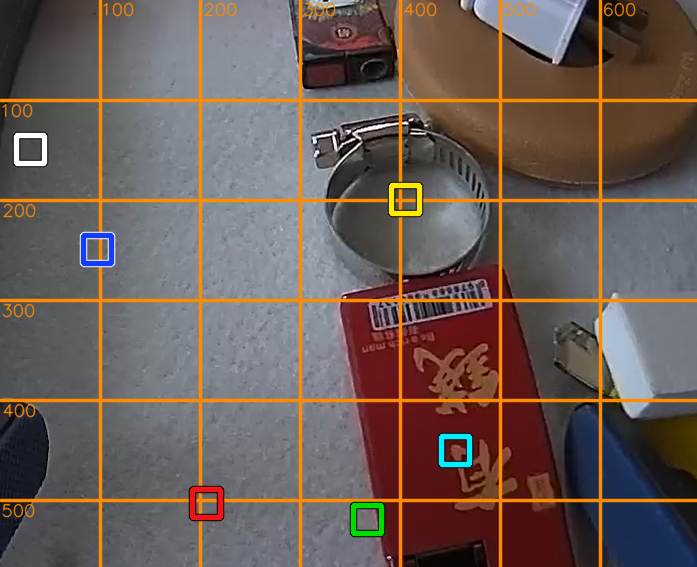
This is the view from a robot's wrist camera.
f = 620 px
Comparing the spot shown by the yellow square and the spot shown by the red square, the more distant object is the spot shown by the yellow square.
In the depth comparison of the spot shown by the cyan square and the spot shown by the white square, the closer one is the spot shown by the cyan square.
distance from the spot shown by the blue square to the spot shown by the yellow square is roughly 7.3 cm
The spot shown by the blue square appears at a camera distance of 13.7 cm.
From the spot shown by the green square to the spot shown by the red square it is 3.2 cm.
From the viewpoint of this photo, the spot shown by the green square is 11.2 cm away.
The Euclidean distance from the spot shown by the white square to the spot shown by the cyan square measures 13.2 cm.
